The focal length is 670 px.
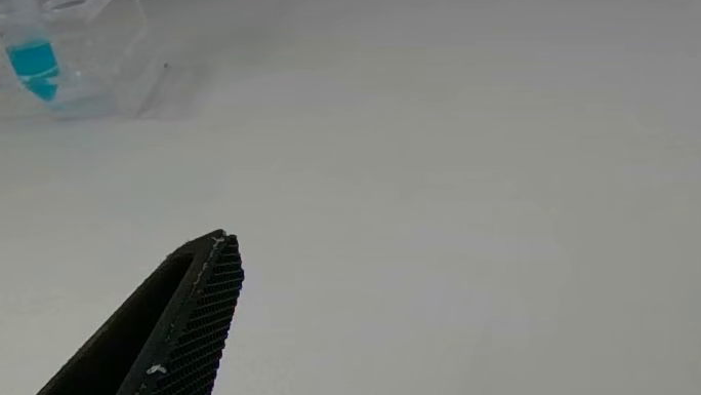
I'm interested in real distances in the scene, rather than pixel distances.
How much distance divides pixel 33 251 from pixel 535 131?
31.2cm

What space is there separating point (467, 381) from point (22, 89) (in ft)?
1.359

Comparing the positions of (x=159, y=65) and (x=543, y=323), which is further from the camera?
(x=159, y=65)

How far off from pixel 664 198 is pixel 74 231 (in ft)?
1.118

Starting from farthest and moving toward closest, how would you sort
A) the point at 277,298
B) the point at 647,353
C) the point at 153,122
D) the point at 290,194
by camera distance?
the point at 153,122
the point at 290,194
the point at 277,298
the point at 647,353

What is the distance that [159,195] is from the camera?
0.433 meters

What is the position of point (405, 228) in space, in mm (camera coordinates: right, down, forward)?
(31, 18, 374)

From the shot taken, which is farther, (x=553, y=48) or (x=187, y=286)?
(x=553, y=48)

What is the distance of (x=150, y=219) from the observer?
16.20 inches

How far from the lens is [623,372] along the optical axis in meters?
0.269

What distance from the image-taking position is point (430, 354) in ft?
0.974

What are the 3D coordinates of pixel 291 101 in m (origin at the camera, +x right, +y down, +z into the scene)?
(-0.042, -0.070, 0.519)

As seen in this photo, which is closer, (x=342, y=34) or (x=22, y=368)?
(x=22, y=368)

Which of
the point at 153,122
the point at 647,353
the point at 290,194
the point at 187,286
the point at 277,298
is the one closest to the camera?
the point at 187,286

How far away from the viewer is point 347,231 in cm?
38.0

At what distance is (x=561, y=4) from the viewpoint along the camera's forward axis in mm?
599

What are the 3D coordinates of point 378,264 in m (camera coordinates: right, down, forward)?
(0.016, 0.036, 0.353)

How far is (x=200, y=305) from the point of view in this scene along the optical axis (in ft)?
0.344

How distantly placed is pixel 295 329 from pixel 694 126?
0.286m

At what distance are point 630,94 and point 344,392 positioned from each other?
0.306 metres

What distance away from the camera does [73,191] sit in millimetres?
448

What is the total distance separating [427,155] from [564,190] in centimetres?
9.3

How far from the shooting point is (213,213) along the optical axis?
1.344 feet
